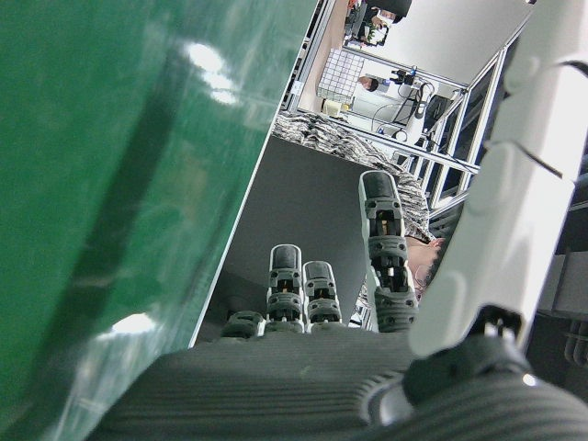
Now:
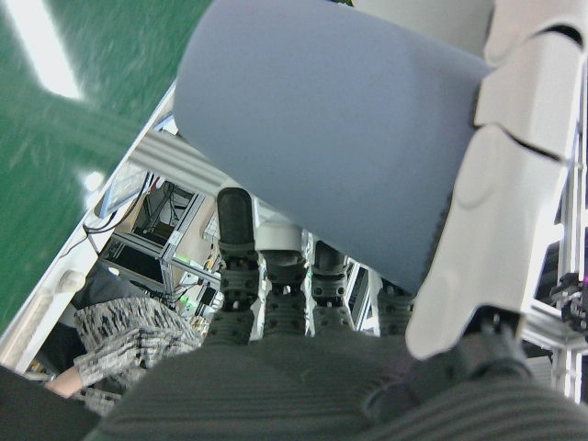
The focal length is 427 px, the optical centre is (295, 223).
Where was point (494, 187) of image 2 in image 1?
moved
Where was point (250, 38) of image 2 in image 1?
out of view
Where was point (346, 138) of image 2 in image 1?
out of view
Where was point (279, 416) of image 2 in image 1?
moved
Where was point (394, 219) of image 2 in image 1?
out of view
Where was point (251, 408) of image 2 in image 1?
moved
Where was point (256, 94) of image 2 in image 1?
out of view
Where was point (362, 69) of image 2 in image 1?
out of view
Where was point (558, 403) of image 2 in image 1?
on the gripper
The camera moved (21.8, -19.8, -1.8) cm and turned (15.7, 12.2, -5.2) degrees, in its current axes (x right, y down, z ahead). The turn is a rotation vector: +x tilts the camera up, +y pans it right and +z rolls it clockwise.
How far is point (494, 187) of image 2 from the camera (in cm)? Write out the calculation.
In image 1: it moved, so can't triangulate
Estimated depth ≈ 7.0 cm
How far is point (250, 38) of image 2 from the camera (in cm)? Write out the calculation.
In image 1: out of view, so can't triangulate
Estimated depth ≈ 10.8 cm
